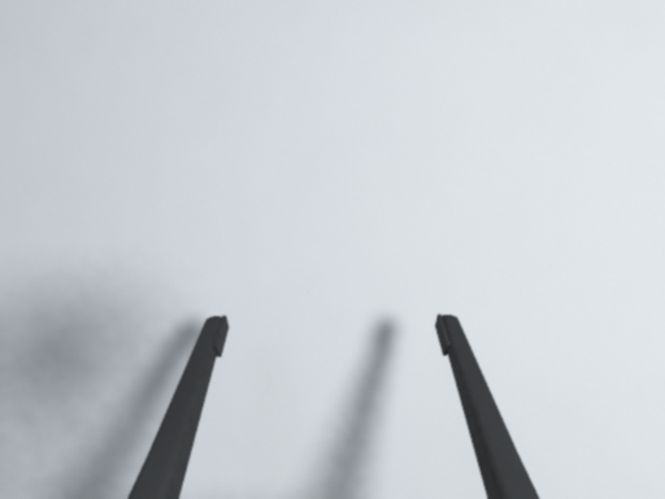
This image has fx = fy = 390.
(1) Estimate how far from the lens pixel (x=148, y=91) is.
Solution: 21.0 cm or so.
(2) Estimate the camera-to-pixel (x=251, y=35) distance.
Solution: The depth is 21.1 cm.
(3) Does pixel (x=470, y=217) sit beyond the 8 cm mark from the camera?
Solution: yes
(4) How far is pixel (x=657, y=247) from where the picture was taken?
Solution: It's 18.8 cm away.
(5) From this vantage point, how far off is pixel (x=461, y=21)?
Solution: 20.7 cm from the camera.
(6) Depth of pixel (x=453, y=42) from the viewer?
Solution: Depth: 20.6 cm.
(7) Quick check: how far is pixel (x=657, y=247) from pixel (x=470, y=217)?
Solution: About 8.9 cm, straight-line.
